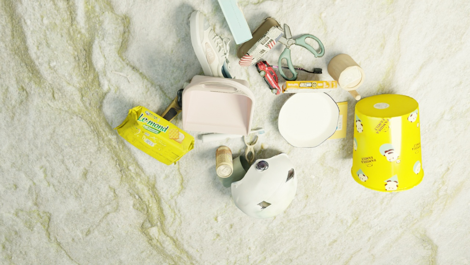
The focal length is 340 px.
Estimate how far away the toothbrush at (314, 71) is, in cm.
104.5
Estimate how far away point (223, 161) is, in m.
1.15
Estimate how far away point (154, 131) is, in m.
1.08
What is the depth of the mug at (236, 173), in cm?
123.9
